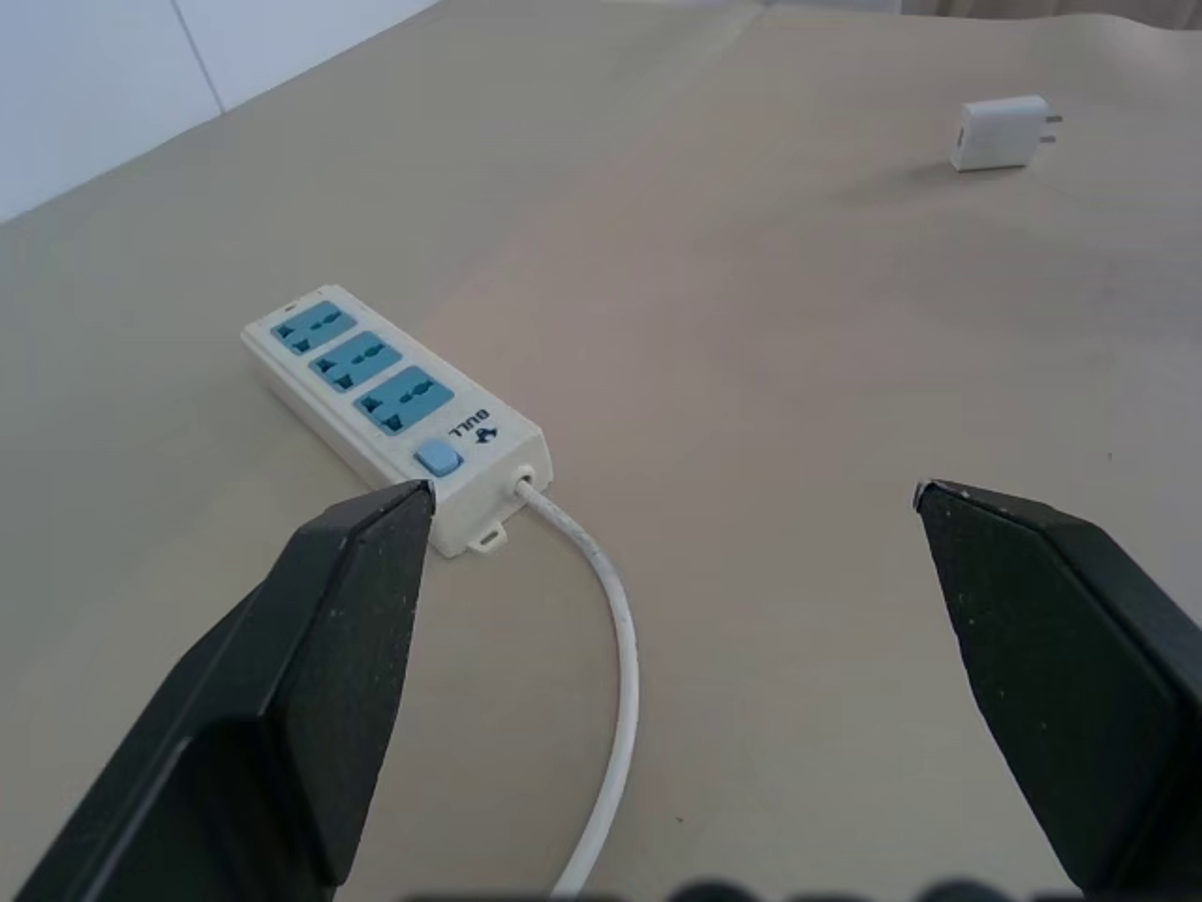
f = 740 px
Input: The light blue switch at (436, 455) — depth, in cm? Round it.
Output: 27 centimetres
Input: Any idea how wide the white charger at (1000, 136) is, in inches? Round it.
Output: 2 inches
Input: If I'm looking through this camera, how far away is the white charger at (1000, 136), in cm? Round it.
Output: 45 centimetres
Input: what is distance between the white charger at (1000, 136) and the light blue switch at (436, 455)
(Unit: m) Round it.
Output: 0.41 metres
